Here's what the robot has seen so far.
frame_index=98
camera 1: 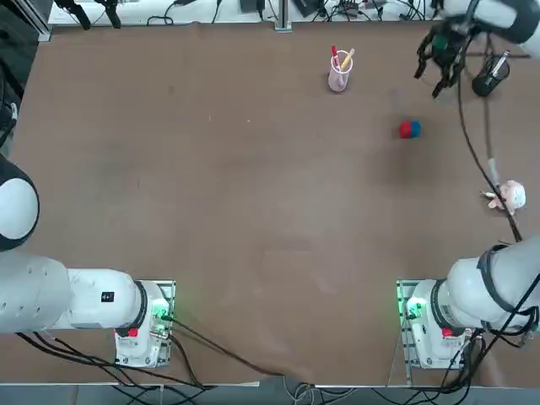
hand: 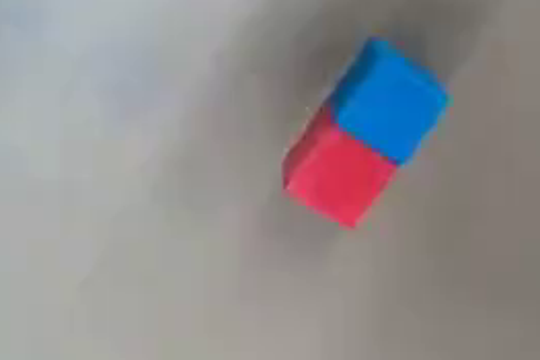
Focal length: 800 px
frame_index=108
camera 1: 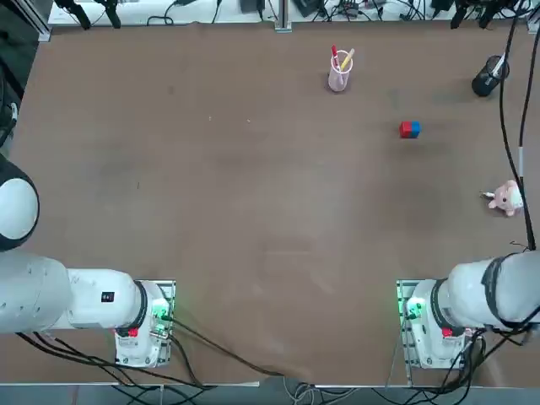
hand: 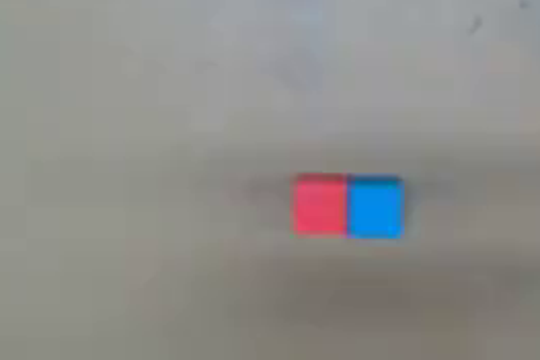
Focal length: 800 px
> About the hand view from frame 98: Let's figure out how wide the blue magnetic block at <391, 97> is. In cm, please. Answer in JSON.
{"answer_cm": 4.3}
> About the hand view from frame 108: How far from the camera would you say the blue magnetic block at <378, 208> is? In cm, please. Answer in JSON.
{"answer_cm": 52.2}
